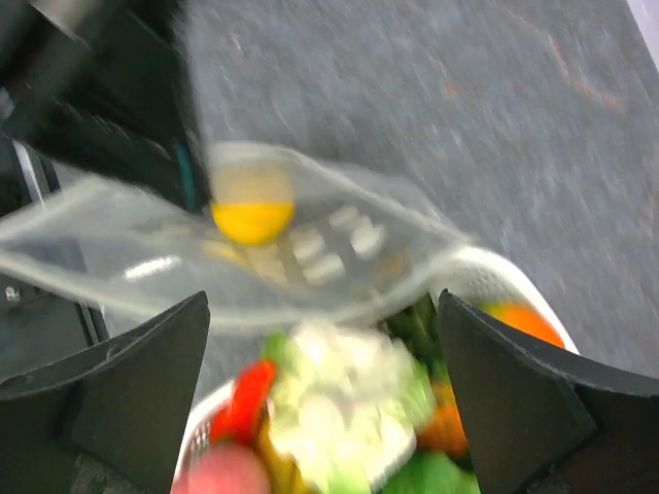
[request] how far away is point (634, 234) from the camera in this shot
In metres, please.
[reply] 0.466 metres
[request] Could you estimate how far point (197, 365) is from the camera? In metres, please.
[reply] 0.135 metres
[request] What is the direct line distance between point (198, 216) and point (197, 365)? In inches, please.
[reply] 3.5 inches
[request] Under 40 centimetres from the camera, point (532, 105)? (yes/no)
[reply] no
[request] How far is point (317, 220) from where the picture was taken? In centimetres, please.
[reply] 42.2 centimetres
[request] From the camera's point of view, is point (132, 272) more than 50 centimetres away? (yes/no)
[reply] no
